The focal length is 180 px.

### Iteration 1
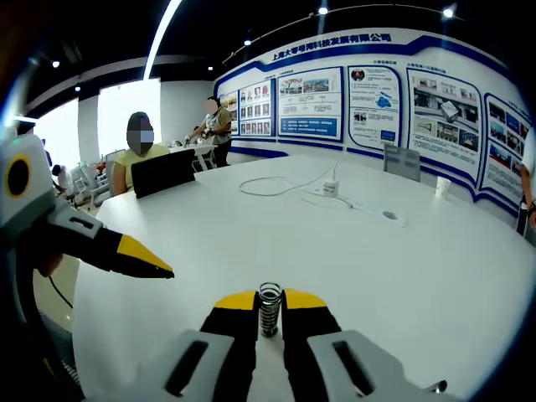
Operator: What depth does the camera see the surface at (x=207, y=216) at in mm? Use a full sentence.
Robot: The camera is separated from the surface at (x=207, y=216) by 341 mm.
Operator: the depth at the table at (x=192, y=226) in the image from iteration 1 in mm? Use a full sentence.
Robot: Measured from the camera, the table at (x=192, y=226) in the image from iteration 1 is 308 mm away.

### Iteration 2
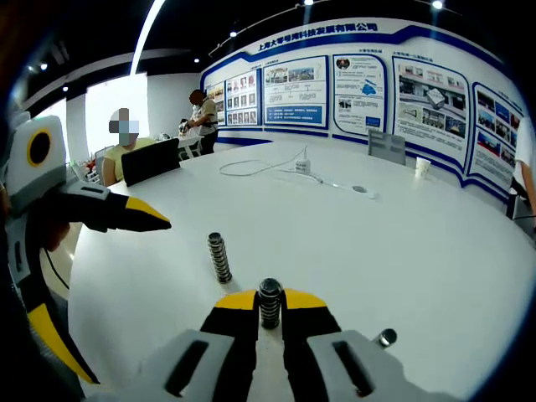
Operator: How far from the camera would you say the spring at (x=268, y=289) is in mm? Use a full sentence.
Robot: The spring at (x=268, y=289) lies at roughly 100 mm from the camera.
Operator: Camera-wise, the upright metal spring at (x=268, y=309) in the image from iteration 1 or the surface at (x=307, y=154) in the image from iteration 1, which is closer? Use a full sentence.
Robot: Of the two, the upright metal spring at (x=268, y=309) in the image from iteration 1 and the surface at (x=307, y=154) in the image from iteration 1, the one nearest the camera is the upright metal spring at (x=268, y=309) in the image from iteration 1.
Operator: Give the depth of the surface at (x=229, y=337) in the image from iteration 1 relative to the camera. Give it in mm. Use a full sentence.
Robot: The camera sees the surface at (x=229, y=337) in the image from iteration 1 at a depth of 56 mm.
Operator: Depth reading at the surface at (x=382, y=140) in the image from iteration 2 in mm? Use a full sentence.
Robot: Seen from the camera, the surface at (x=382, y=140) in the image from iteration 2 lies at a depth of 1412 mm.
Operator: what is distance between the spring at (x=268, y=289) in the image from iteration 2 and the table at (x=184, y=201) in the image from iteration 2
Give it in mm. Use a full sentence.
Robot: The actual distance between the spring at (x=268, y=289) in the image from iteration 2 and the table at (x=184, y=201) in the image from iteration 2 is close to 308 mm.
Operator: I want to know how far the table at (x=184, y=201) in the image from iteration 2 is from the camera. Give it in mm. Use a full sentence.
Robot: From where the picture was taken, the table at (x=184, y=201) in the image from iteration 2 is about 341 mm away.
